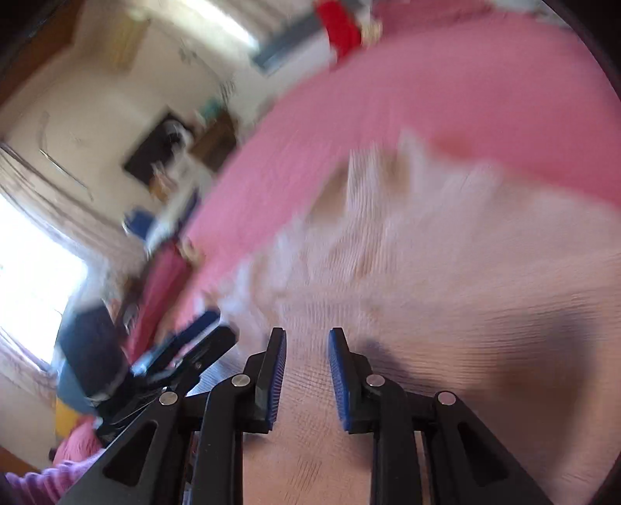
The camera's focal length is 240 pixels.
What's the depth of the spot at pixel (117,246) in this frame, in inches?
53 inches
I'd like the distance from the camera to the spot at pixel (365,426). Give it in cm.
6 centimeters
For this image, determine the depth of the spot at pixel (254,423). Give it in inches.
2 inches
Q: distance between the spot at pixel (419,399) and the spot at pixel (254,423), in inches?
2 inches
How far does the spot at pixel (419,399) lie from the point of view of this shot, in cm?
6 centimeters
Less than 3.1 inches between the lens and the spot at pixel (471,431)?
yes
